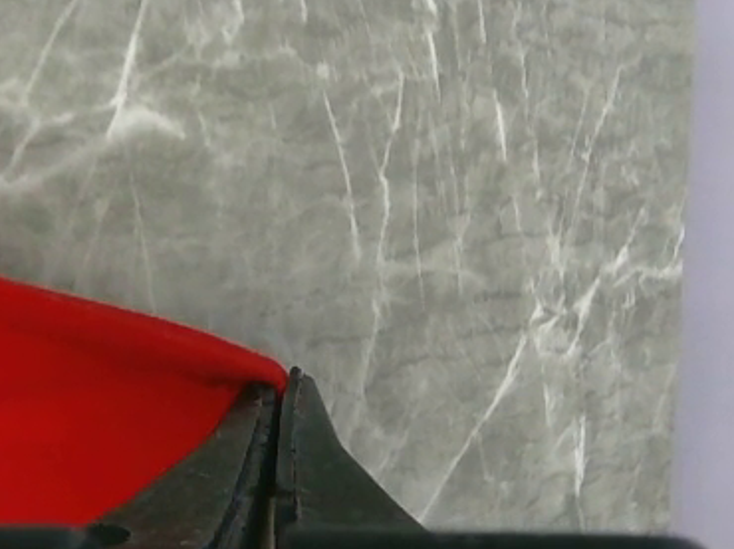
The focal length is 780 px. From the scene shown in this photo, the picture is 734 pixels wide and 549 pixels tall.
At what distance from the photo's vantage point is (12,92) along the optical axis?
0.209m

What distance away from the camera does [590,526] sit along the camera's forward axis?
0.326 metres

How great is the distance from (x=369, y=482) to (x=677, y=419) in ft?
0.996

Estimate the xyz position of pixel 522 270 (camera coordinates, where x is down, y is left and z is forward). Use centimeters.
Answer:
(-0.1, -6.0, 30.8)

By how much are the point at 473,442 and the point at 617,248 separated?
0.108 meters

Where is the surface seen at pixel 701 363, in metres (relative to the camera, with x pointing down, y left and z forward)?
(0.041, -0.151, 0.364)

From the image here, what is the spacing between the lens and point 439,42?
0.288m

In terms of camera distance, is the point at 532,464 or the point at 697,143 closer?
the point at 532,464

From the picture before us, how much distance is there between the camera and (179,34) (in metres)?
0.235

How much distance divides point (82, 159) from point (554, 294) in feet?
0.619

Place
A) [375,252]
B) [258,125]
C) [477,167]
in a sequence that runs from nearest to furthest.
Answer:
1. [258,125]
2. [375,252]
3. [477,167]

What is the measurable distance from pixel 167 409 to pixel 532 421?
0.162 m

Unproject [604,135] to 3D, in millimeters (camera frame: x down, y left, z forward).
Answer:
(-58, -98, 334)

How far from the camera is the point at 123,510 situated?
8.3cm

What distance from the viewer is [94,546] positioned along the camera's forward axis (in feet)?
0.124

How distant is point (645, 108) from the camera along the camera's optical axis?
1.145 feet

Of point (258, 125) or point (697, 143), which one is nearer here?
point (258, 125)

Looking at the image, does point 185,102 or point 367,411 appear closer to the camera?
point 185,102

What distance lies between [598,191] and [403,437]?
0.444ft

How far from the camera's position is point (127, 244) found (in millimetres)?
225

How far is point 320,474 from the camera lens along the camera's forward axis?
94 mm

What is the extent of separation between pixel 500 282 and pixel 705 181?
5.27 inches

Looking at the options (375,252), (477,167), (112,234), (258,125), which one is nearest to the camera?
(112,234)
